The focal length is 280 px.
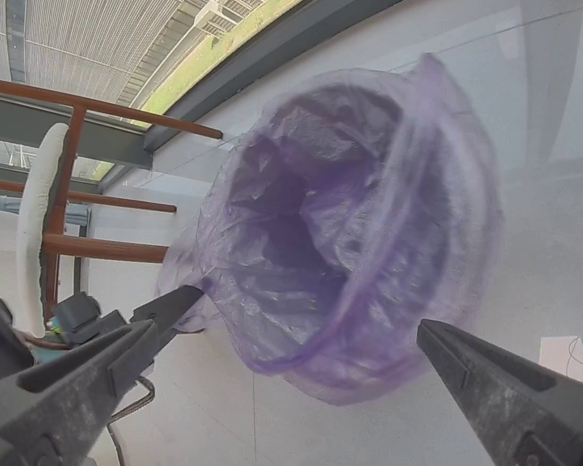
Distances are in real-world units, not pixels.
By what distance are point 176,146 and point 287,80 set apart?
57.6 centimetres

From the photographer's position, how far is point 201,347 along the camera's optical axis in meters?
0.739

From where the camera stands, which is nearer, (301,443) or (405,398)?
(405,398)

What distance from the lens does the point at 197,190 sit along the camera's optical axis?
0.797m

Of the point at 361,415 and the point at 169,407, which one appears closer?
the point at 361,415

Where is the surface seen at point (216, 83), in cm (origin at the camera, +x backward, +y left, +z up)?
(-68.2, 21.2, 40.9)

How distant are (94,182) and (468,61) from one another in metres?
2.599

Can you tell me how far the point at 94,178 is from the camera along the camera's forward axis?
1.983 meters

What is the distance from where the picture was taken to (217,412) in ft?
2.238

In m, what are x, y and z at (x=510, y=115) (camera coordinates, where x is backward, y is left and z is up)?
(-0.276, -0.283, 0.141)

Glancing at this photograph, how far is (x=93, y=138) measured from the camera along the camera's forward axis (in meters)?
0.937

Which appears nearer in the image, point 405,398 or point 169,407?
point 405,398

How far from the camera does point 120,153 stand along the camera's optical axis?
1028 millimetres

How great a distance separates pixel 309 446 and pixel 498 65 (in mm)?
701

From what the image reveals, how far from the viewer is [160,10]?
483 millimetres

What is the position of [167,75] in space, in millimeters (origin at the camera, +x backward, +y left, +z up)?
(-744, 401, 491)

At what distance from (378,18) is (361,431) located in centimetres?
70.8

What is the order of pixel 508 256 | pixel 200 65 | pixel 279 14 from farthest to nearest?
pixel 200 65 > pixel 279 14 > pixel 508 256

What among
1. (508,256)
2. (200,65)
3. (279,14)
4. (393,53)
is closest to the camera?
(508,256)

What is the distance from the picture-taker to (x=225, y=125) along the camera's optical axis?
715 millimetres

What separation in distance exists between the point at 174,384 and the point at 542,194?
1089 millimetres

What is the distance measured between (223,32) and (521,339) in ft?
2.755

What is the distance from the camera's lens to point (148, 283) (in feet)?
3.492
